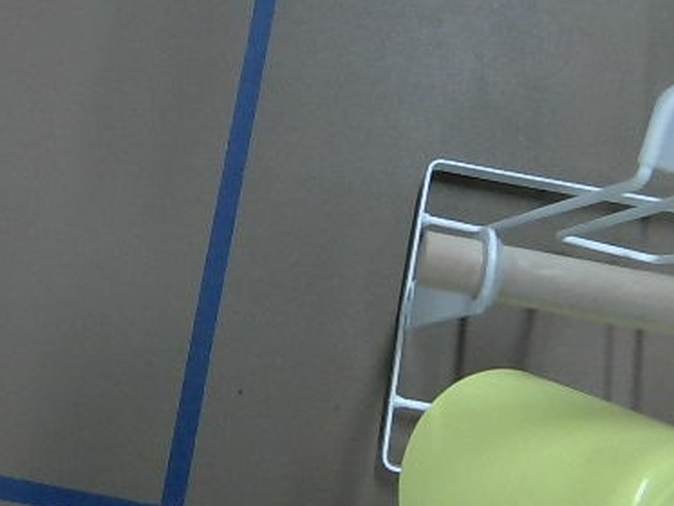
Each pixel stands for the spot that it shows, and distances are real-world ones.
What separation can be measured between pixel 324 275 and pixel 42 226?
0.130 m

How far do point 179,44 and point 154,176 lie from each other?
65 mm

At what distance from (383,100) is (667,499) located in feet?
0.736

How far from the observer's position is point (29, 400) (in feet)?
1.187

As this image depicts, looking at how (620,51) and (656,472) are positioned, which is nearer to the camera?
(656,472)

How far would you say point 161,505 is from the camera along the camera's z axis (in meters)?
0.357

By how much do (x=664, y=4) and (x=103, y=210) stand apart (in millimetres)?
273

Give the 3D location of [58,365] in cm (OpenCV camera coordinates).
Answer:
(-12.3, 5.0, 36.4)

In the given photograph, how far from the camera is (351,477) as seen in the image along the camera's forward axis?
0.360 meters

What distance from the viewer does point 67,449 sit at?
35.9cm

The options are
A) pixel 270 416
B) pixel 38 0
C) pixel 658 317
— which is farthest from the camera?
pixel 38 0

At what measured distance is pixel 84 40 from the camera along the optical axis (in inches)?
15.12

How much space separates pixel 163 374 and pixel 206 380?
0.019 meters

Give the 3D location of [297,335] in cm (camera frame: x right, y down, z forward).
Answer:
(-1.8, 3.6, 36.7)

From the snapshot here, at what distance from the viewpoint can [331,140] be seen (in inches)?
14.93

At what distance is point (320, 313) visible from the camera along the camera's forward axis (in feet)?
1.210

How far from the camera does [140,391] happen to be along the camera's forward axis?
1.192 ft

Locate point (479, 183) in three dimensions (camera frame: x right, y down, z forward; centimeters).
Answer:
(6.3, -3.1, 37.6)

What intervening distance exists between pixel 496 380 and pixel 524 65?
0.172 m

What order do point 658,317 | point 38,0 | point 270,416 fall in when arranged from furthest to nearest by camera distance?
point 38,0
point 270,416
point 658,317

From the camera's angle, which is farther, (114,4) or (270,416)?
(114,4)

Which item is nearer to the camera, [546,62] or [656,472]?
[656,472]

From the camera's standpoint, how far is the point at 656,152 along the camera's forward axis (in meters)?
0.221
